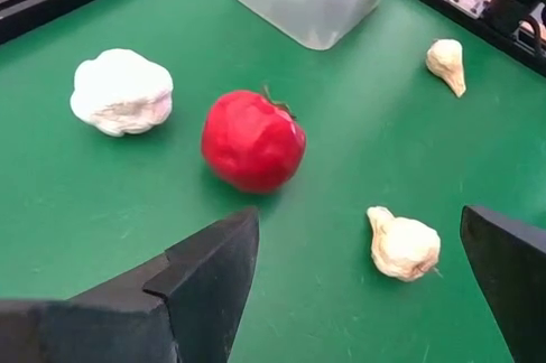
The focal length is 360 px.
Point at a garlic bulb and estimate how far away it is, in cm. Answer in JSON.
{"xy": [406, 241], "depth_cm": 24.3}
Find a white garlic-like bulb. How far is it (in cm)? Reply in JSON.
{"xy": [122, 103], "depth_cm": 22.9}
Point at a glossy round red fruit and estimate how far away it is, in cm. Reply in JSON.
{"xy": [253, 137], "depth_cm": 22.1}
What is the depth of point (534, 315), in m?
0.07
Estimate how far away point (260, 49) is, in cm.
35.5
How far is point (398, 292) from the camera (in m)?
0.27
